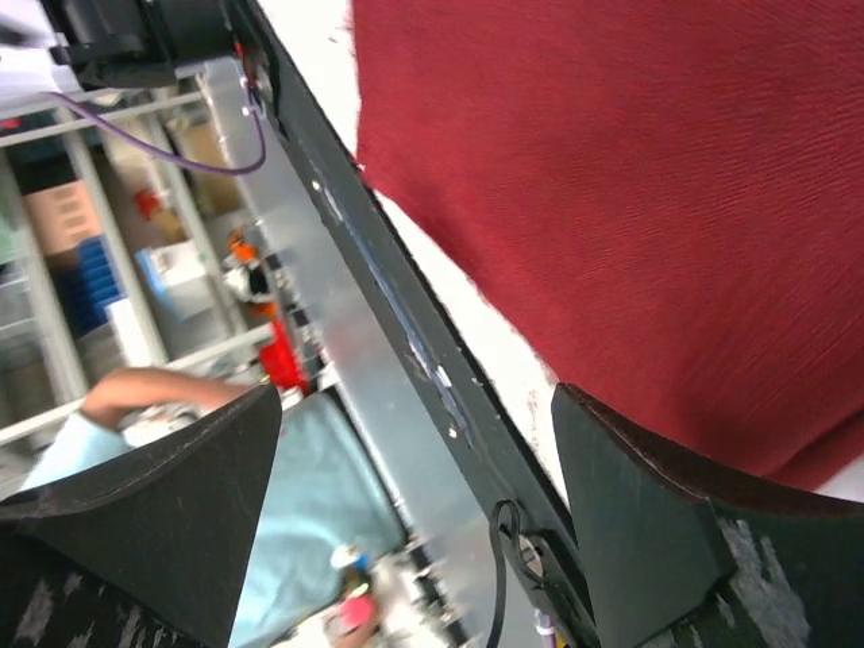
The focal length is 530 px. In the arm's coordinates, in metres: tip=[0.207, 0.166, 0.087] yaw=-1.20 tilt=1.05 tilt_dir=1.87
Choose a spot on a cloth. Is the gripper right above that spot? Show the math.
Cloth: at (637, 172)
Going straight down, the gripper lands at: (604, 307)
Gap right in the image ≈ -0.001 m
Gap up in the image ≈ 0.050 m
Image right, in the arm's axes = (cos(yaw), sin(yaw)) = (cos(-1.20), sin(-1.20)) = (0.362, -0.932)
Image up, in the arm's axes = (-sin(yaw), cos(yaw)) = (0.932, 0.362)
Move = gap right × image right + gap up × image up = -0.001 × (0.362, -0.932) + 0.050 × (0.932, 0.362) = (0.046, 0.019) m
New position = tip + move = (0.207, 0.166) + (0.046, 0.019) = (0.253, 0.185) m
Length of the move = √(0.046² + 0.019²) = 0.050 m
Lined up (within 0.02 m)? 0.050 ≥ 0.02, so no
